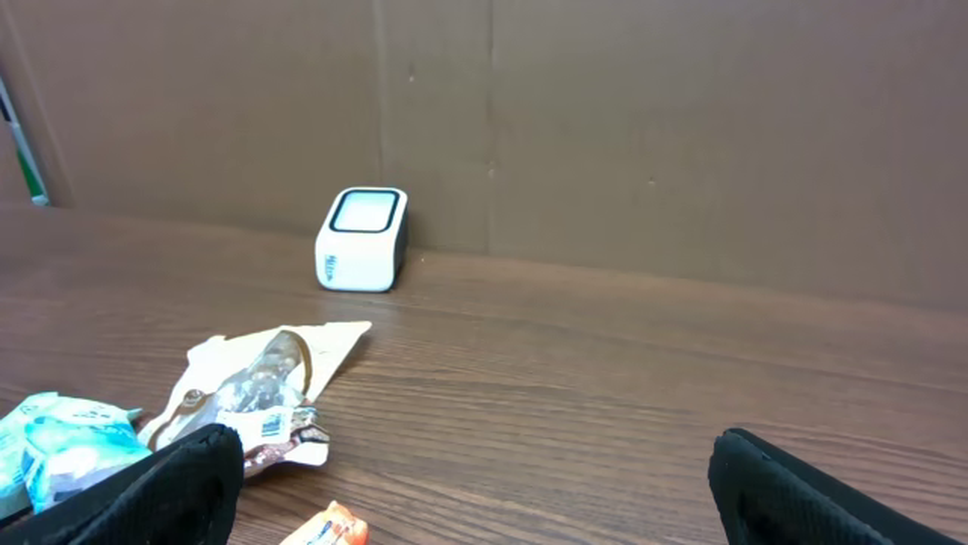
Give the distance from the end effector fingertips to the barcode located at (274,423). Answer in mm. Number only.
261
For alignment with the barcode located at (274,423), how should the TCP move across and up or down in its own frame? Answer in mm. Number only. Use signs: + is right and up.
[-132, -147]
